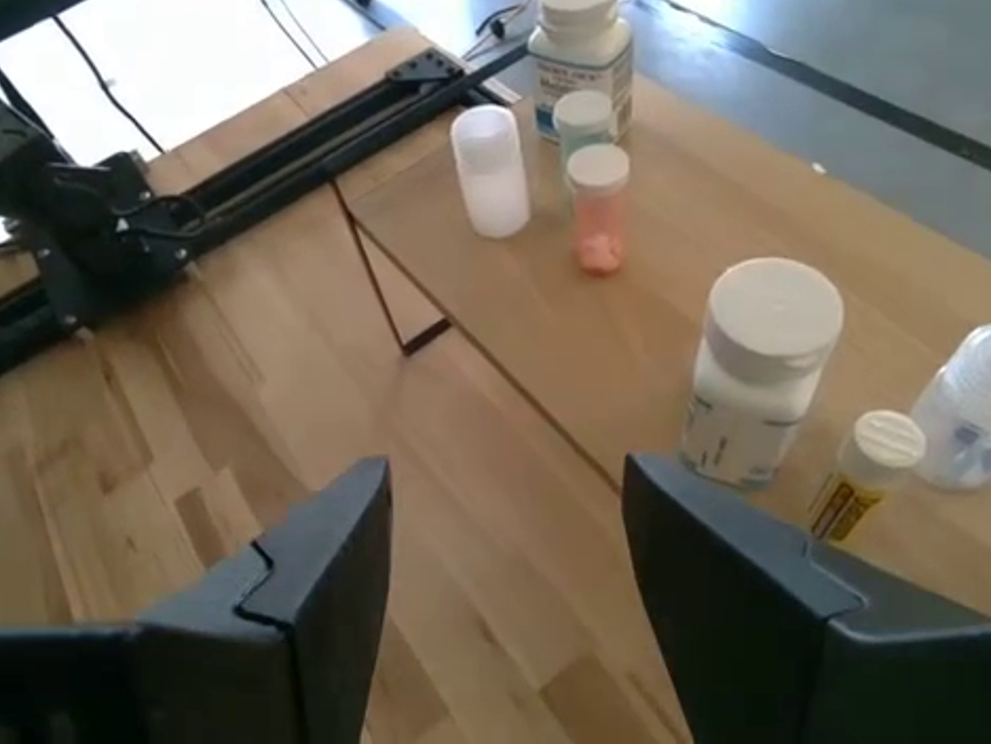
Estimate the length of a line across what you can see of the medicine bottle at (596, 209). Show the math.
Real span ≈ 2.4 cm
Edge pixels: (573, 209), (626, 209)
Span in the image = 626 - 573 = 53 px
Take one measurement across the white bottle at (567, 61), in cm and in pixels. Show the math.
Real span ≈ 5.0 cm
Edge pixels: (533, 61), (630, 61)
Span in the image = 630 - 533 = 97 px
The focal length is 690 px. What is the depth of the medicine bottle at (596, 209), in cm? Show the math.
Depth = focal length * real span / span in the image = 690 * 2.4 / 53 = 31.2 cm
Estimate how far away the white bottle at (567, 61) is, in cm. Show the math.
Depth = focal length * real span / span in the image = 690 * 5.0 / 97 = 35.6 cm
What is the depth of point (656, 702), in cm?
36.3
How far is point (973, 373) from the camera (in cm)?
21.7
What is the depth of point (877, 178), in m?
1.670
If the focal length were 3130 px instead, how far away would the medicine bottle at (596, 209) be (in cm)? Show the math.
Depth = focal length * real span / span in the image = 3130 * 2.4 / 53 = 141.7 cm
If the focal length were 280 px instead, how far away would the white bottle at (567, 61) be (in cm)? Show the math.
Depth = focal length * real span / span in the image = 280 * 5.0 / 97 = 14.4 cm
